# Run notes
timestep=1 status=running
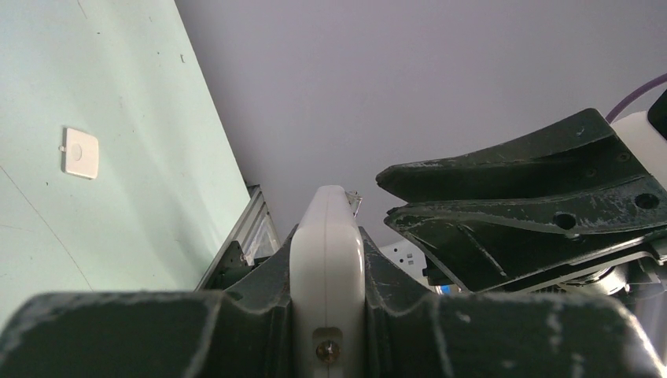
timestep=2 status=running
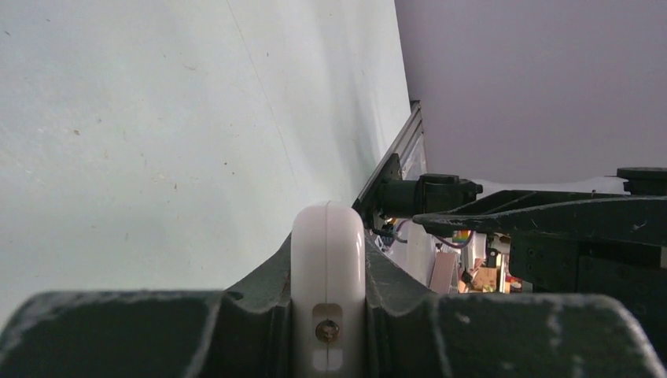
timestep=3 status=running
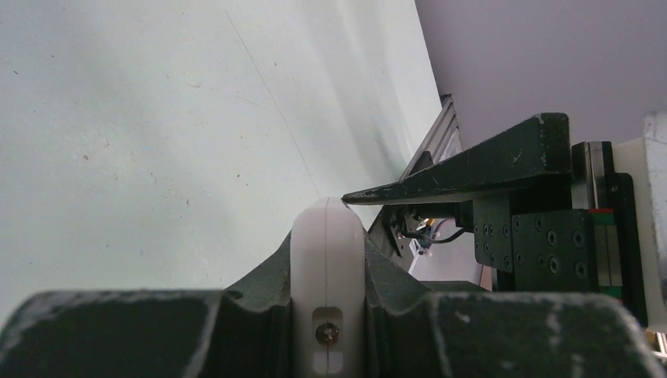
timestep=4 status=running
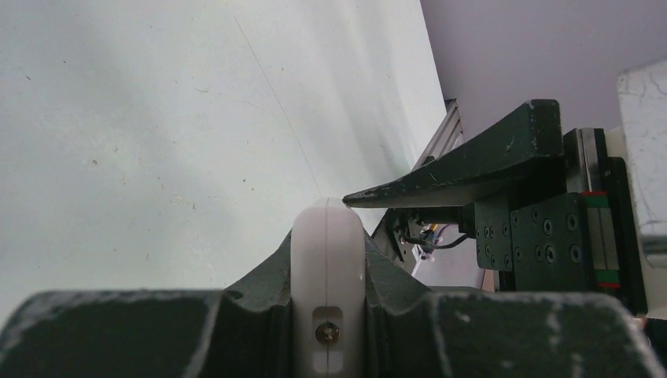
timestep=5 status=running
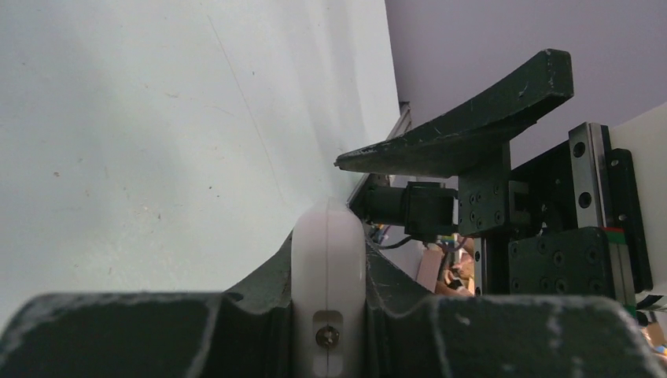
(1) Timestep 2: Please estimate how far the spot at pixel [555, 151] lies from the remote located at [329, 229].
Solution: Best guess: 77.4cm.
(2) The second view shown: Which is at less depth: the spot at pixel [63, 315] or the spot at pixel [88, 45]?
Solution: The spot at pixel [63, 315] is nearer.
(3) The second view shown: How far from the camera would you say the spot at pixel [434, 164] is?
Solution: It's roughly 83.1cm from the lens.
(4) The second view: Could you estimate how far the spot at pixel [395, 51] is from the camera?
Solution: I'd estimate 62.7cm.
